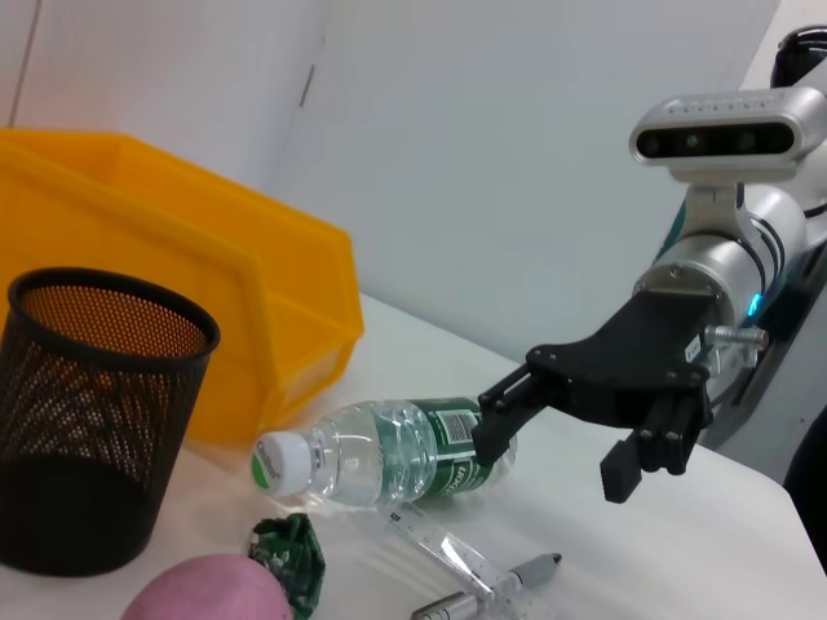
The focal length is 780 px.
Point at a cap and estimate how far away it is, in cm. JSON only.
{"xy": [282, 459], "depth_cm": 38.5}
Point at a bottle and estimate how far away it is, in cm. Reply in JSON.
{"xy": [377, 452], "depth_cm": 42.1}
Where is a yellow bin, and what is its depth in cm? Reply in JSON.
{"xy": [101, 200], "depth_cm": 41.9}
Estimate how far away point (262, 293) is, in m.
0.41
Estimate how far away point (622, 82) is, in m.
0.76
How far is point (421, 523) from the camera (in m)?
0.45
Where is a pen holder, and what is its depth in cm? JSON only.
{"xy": [105, 351], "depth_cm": 28.6}
